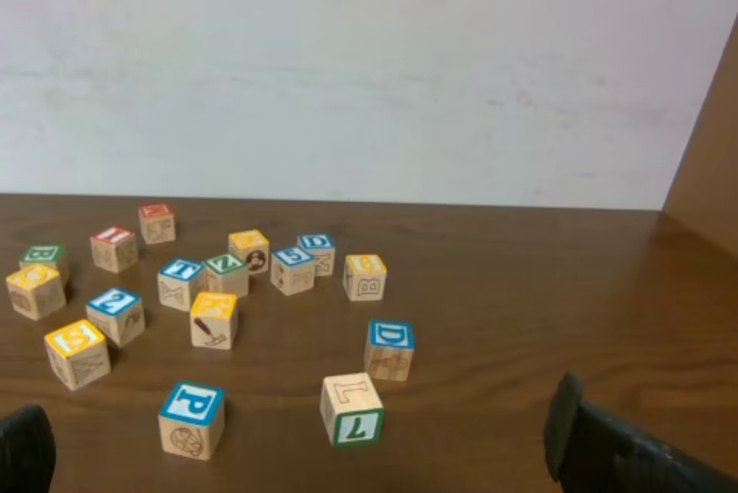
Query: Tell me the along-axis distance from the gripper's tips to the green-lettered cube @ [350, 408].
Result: ~15.7 centimeters
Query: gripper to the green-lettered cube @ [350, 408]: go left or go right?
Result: Right
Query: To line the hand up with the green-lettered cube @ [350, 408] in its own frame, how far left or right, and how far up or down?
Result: 3.1 centimeters to the right, 12.2 centimeters down
